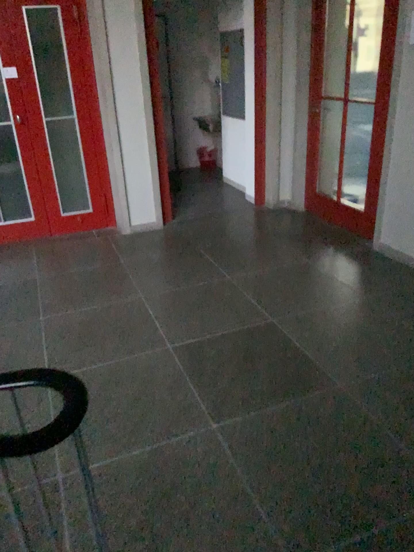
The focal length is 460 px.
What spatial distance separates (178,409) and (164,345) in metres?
0.55

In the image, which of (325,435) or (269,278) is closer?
(325,435)

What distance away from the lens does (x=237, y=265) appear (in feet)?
11.9

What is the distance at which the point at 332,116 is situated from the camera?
4195 mm

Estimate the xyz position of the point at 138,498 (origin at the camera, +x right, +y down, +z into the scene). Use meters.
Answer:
(-0.26, 0.87, 1.75)

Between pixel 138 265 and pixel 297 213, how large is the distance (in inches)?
73.9

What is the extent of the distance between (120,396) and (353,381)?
3.79 ft

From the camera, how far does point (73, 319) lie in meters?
2.99

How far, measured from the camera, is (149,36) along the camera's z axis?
4023 millimetres

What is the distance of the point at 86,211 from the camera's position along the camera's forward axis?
14.9 feet

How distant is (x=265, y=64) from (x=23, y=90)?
7.48ft

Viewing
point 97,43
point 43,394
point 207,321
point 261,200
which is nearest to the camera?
point 43,394

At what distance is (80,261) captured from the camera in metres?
3.85

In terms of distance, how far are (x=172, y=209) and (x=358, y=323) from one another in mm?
2687

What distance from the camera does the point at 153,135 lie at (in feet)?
14.0

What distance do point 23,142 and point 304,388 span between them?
3.25 m

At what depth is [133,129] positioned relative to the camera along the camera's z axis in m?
4.13

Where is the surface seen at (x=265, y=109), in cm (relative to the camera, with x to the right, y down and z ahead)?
(60, -163, 472)

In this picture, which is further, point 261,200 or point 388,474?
point 261,200

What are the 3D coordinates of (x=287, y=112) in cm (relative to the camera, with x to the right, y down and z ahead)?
(81, -159, 464)

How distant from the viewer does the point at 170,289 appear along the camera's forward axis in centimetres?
331

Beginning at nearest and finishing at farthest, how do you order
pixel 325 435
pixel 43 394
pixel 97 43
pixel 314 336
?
pixel 325 435 < pixel 43 394 < pixel 314 336 < pixel 97 43

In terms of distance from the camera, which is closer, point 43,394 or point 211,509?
point 211,509
